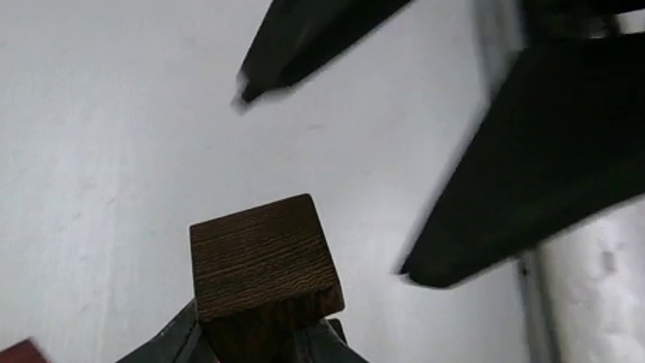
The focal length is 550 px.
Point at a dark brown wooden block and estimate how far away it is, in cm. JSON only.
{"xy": [261, 260], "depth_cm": 11.8}
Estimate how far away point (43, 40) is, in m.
0.410
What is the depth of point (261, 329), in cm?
11.6
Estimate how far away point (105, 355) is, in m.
0.357
